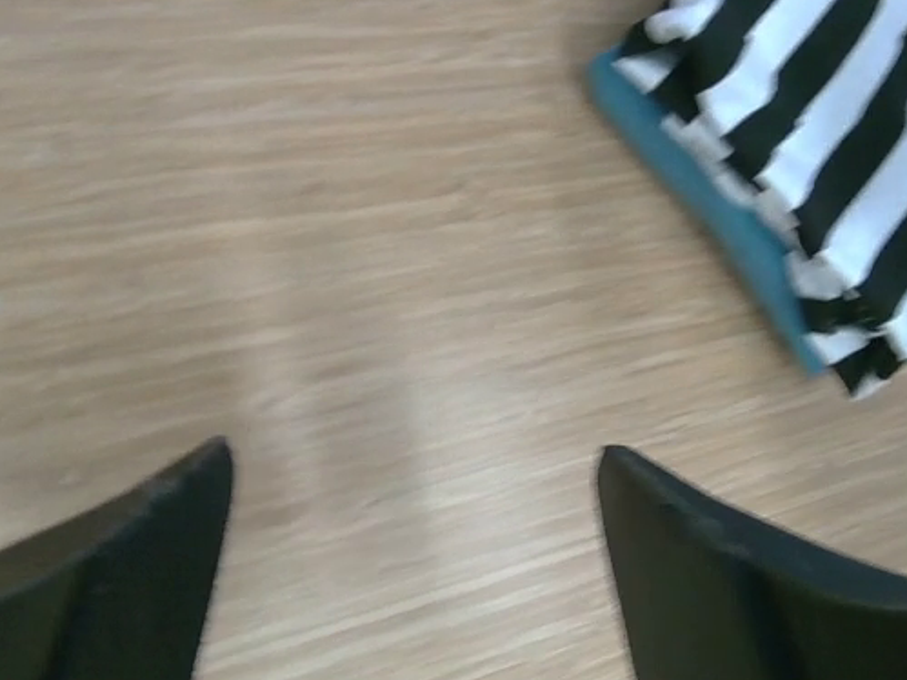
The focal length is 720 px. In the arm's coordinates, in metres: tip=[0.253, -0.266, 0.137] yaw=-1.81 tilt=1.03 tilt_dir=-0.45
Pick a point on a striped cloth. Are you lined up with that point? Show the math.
Striped cloth: pixel (833, 73)
Going straight down, the gripper lands at: (318, 462)
Gap right in the picture ≈ 0.194 m
Gap up in the picture ≈ 0.154 m
Picture right, in the arm's axes = (cos(yaw), sin(yaw)) = (cos(-1.81), sin(-1.81)) = (-0.237, -0.972)
Picture up, in the arm's axes = (-sin(yaw), cos(yaw)) = (0.972, -0.237)
Move = gap right · picture right + gap up · picture up = 0.194 · (-0.237, -0.972) + 0.154 · (0.972, -0.237) = (0.104, -0.225) m
Goal = tip + move = (0.253, -0.266) + (0.104, -0.225) = (0.357, -0.491) m
Length of the move = √(0.104² + (-0.225)²) = 0.248 m
Lined up (within 0.02 m)? 0.248 ≥ 0.02, so no
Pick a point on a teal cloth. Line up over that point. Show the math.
Teal cloth: pixel (737, 228)
Going straight down, the gripper lands at: (318, 462)
Gap right in the picture ≈ 0.166 m
Gap up in the picture ≈ 0.096 m
Picture right, in the arm's axes = (cos(yaw), sin(yaw)) = (cos(-1.81), sin(-1.81)) = (-0.237, -0.972)
Picture up, in the arm's axes = (-sin(yaw), cos(yaw)) = (0.972, -0.237)
Move = gap right · picture right + gap up · picture up = 0.166 · (-0.237, -0.972) + 0.096 · (0.972, -0.237) = (0.054, -0.184) m
Goal = tip + move = (0.253, -0.266) + (0.054, -0.184) = (0.307, -0.450) m
Length of the move = √(0.054² + (-0.184)²) = 0.192 m
Already lined up (within 0.02 m)? 0.192 ≥ 0.02, so no
